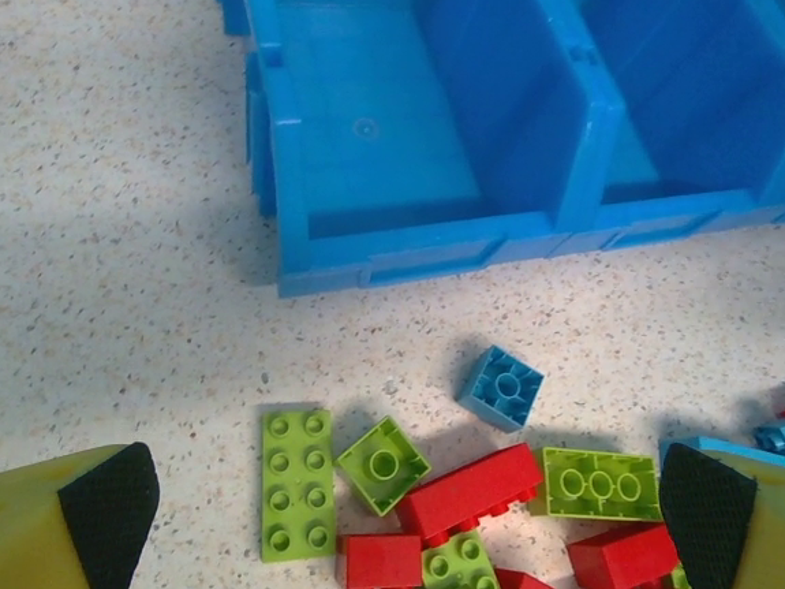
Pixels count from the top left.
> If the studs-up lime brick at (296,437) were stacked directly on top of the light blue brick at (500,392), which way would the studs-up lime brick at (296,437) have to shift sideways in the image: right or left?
Right.
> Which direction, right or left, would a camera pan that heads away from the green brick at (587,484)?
Left.
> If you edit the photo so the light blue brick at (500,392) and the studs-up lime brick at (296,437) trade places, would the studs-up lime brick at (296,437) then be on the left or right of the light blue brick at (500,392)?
Right.
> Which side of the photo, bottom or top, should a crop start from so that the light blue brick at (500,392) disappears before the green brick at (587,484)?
Top.
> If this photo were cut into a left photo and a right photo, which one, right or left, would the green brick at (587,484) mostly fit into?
Right.
